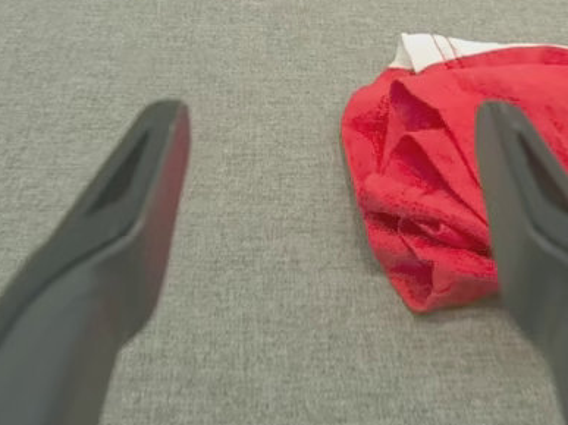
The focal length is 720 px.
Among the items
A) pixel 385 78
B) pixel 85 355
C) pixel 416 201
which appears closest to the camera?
pixel 85 355

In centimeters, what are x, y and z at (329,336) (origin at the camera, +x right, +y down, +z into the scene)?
(1.3, 3.3, 20.0)

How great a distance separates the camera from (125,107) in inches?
10.12

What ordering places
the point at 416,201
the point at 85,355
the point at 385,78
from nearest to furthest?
the point at 85,355, the point at 416,201, the point at 385,78

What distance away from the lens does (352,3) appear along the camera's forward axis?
31.3 centimetres

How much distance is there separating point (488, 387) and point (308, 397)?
4.6 cm

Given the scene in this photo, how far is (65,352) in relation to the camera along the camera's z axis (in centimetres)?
7.6

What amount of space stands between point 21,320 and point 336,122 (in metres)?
0.189

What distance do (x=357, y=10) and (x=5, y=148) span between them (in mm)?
157

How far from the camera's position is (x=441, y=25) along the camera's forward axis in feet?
0.995

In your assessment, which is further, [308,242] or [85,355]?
[308,242]

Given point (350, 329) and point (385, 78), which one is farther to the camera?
point (385, 78)

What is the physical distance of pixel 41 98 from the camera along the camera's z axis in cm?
25.9

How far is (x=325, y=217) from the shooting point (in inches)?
8.88

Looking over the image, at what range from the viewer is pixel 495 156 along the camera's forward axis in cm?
10.2

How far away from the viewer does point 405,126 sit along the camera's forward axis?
0.744ft

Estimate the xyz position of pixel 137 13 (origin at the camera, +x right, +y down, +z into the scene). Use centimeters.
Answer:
(-6.2, -8.4, 30.2)

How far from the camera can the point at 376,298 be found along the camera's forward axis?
20.8 cm

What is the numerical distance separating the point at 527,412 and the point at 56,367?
0.145m

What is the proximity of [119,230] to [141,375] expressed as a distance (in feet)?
0.369

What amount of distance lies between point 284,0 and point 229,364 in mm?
179

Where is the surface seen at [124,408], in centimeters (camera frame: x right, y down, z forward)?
(-3.8, 4.7, 18.6)
